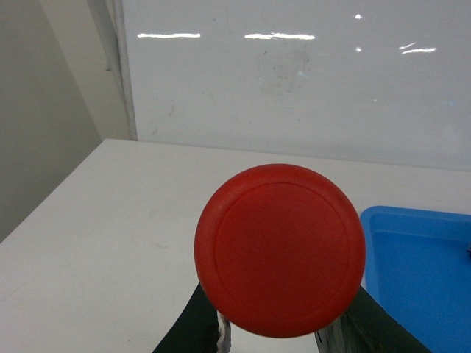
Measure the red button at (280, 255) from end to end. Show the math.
True size ≈ 3.7 cm
Edge pixels: (280, 164), (280, 337)
Size in the image = 337 - 164 = 173 px
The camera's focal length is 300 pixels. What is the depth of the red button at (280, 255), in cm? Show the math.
Depth = focal length · true size / size in the image = 300 · 3.7 / 173 = 6.4 cm
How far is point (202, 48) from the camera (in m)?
0.561
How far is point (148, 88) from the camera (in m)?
0.622
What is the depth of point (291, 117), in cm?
58.3
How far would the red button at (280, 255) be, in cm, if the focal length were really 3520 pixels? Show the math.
Depth = focal length · true size / size in the image = 3520 · 3.7 / 173 = 75.3 cm
